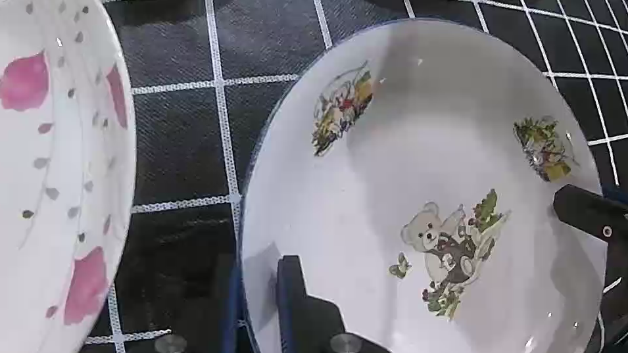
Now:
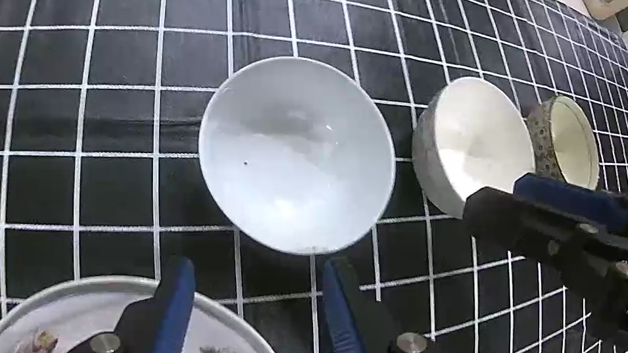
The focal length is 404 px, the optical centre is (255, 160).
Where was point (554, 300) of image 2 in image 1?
[609, 86]
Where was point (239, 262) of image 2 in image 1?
out of view
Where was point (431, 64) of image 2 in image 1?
out of view
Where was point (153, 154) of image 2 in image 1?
out of view
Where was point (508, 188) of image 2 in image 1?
out of view
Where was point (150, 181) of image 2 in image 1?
out of view
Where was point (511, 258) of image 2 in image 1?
[530, 7]
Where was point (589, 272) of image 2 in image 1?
on the gripper
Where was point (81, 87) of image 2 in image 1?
out of view
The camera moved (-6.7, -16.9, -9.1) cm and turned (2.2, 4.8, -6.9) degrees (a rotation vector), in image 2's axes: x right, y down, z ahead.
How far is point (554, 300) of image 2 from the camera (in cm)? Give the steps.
Match in image 1: (609, 86)
Lens distortion: too large to triangulate
Estimated depth: about 33.3 cm
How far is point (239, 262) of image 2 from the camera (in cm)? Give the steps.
Match in image 1: out of view, so can't triangulate
Estimated depth: about 26.1 cm
